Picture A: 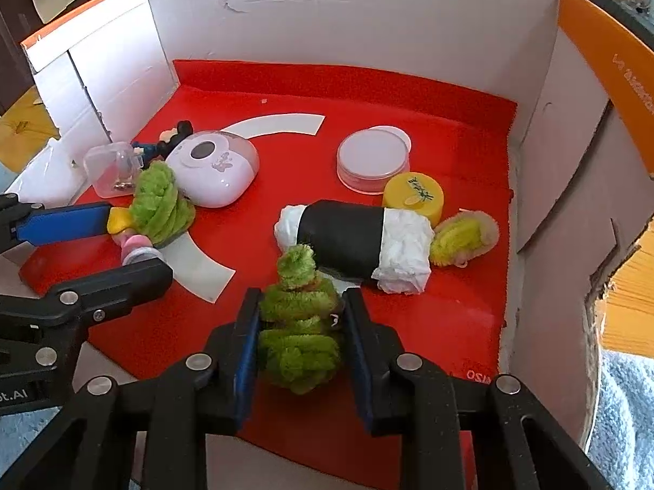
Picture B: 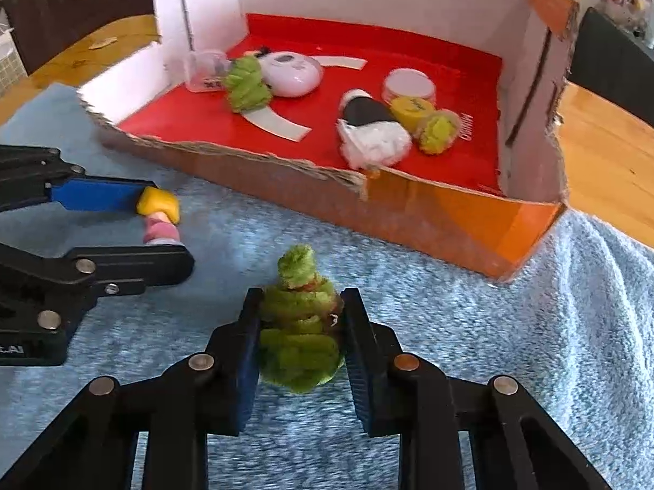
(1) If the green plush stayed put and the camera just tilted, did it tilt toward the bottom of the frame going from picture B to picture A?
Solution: no
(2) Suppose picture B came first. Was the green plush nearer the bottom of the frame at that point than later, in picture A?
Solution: no
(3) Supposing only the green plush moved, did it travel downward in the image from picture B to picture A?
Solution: yes
